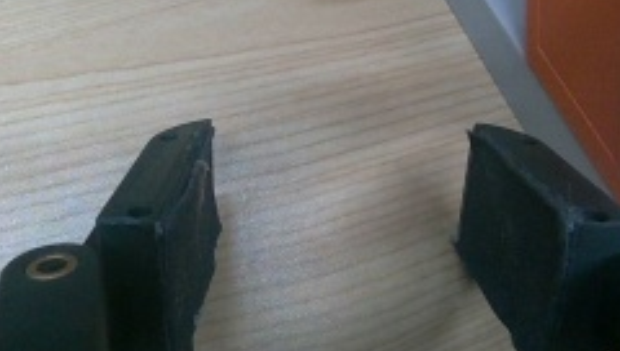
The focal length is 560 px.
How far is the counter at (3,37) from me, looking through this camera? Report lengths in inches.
5.0
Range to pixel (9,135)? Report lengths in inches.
4.5
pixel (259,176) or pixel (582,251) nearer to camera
pixel (582,251)
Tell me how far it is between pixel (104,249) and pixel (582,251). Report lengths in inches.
2.3
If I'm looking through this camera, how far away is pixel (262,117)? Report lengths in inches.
4.7
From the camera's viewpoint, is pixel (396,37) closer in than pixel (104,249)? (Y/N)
N
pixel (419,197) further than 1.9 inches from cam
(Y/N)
Y
